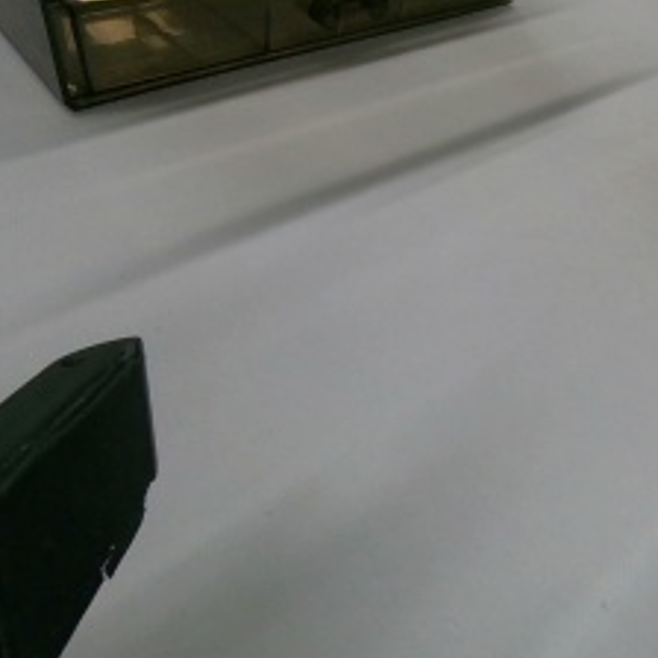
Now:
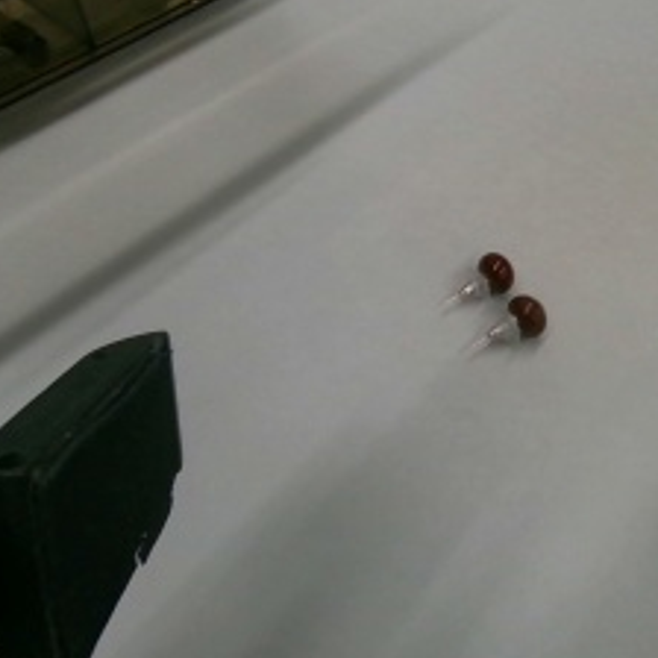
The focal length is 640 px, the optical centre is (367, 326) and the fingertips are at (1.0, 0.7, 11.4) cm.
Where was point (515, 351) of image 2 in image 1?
out of view
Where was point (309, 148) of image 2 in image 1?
[557, 114]
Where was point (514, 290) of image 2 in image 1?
out of view
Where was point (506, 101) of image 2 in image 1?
out of view
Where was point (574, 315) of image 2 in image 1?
out of view
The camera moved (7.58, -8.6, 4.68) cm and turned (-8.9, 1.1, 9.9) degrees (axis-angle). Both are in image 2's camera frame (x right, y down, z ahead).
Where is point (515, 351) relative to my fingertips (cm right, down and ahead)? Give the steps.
Match in image 1: out of view, so can't triangulate
Depth by eye ≈ 16.5 cm
Right of the camera = (x - centre x) × depth / focal length = (515 - 367) × 16.5 / 640 = 3.8 cm
Down from the camera = (y - centre y) × depth / focal length = (351 - 326) × 16.5 / 640 = 0.6 cm
Offset = (right, down, depth) - fingertips = (3.8, 0.6, 16.5) - (1.0, 0.7, 11.4) = (2.8, -0.1, 5.1) cm
Would the fingertips close on that exact spot? no
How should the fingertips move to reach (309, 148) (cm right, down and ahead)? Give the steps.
Match in image 1: (557, 114)
Lens distortion: small
Corrected for the turn = (557, 114) rotated by (8.9, -1.1, -9.9) degrees = (506, -33)
Parallax in x = 506 - 309 = 197 px
Pixels from centre = 506 - 367 = 139 px
Depth = (focal length × move right - pixels from centre × move ahead) / parallax = (640 × 7.58 - 139 × 4.68) / 197 = (4851.2 - 650.52) / 197 = 4200.68 / 197 = 21.3 cm
Right of the camera = (x - centre x) × depth / focal length = (309 - 367) × 21.3 / 640 = -1.9 cm
Down from the camera = (y - centre y) × depth / focal length = (148 - 326) × 21.3 / 640 = -5.9 cm
Offset = (right, down, depth) - fingertips = (-1.9, -5.9, 21.3) - (1.0, 0.7, 11.4) = (-2.9, -6.6, 9.9) cm
Would the fingertips close on that exact spot? no
